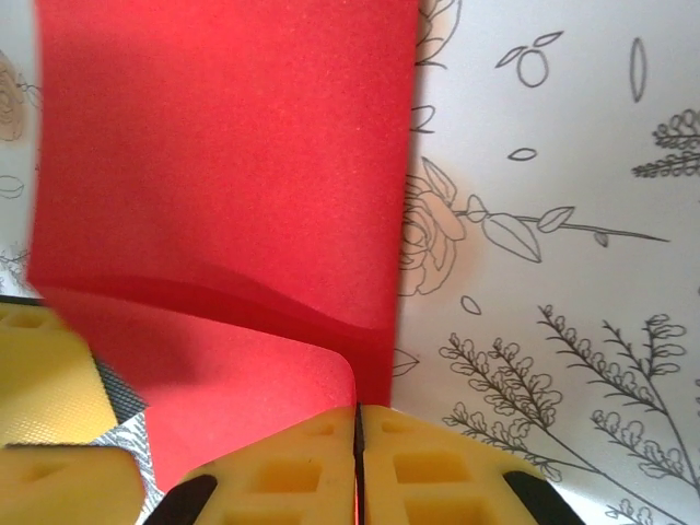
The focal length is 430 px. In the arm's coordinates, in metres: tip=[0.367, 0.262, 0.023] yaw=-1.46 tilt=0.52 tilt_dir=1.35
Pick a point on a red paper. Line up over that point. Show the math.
Red paper: at (224, 137)
Where the gripper would land: (375, 404)
Gap right in the picture ≈ -0.036 m
Gap up in the picture ≈ 0.061 m
Picture right, in the arm's axes = (cos(yaw), sin(yaw)) = (cos(-1.46), sin(-1.46)) = (0.111, -0.994)
Picture up, in the arm's axes = (-sin(yaw), cos(yaw)) = (0.994, 0.111)
Move = gap right * picture right + gap up * picture up = -0.036 * (0.111, -0.994) + 0.061 * (0.994, 0.111) = (0.057, 0.043) m
Goal = tip + move = (0.367, 0.262) + (0.057, 0.043) = (0.424, 0.305) m
Distance to move = sqrt(0.057^2 + 0.043^2) = 0.071 m
Lined up before the move (within 0.02 m)? 0.071 >= 0.02, so no
